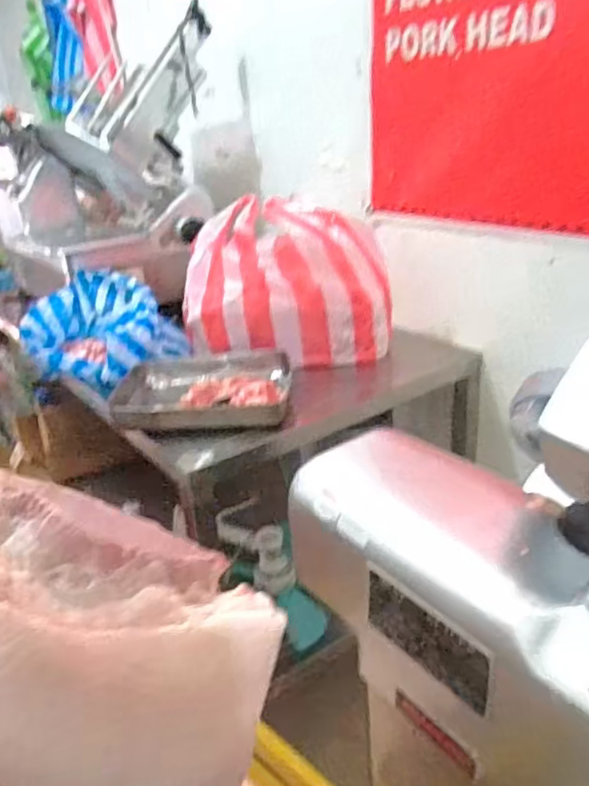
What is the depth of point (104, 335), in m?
1.213
